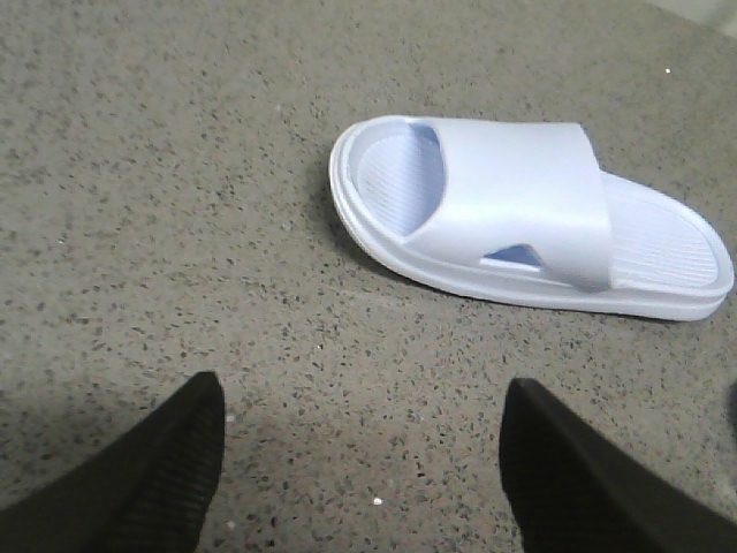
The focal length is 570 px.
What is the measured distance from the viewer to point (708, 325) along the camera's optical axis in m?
0.333

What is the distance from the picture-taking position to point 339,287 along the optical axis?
25.3cm

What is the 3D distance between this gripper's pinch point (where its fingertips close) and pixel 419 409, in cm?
12.7

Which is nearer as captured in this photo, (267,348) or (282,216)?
(267,348)

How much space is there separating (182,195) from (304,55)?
0.125m

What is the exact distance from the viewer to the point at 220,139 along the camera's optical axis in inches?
10.68

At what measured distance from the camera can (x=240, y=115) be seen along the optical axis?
0.284 meters

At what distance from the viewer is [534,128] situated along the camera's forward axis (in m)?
0.285

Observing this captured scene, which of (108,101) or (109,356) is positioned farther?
(108,101)

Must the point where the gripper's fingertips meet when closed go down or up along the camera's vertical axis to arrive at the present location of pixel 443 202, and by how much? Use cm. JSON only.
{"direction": "up", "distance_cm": 5.6}

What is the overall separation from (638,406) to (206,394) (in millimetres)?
248

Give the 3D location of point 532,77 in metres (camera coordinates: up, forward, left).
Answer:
(0.124, 0.402, -0.115)

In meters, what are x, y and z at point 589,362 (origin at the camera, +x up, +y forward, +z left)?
(-0.054, 0.284, -0.109)

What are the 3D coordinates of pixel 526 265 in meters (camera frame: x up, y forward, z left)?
(-0.005, 0.262, -0.073)

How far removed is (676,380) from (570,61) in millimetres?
251

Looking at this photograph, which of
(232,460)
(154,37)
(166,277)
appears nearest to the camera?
(232,460)

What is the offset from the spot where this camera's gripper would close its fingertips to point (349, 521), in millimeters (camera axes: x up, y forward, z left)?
(-63, 89, 7)

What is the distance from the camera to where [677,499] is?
0.075 m

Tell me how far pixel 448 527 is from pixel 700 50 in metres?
0.511

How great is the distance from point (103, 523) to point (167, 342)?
15.7 cm

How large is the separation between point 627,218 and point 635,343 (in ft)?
0.223

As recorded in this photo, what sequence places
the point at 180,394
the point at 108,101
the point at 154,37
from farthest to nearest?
the point at 154,37, the point at 108,101, the point at 180,394

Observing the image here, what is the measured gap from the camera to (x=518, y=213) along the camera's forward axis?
0.824ft

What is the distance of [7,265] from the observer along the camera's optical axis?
0.207 meters

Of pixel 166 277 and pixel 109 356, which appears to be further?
pixel 166 277

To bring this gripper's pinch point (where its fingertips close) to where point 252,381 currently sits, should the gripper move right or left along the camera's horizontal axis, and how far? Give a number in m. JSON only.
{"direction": "left", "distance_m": 0.044}

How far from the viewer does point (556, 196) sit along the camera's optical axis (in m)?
0.256
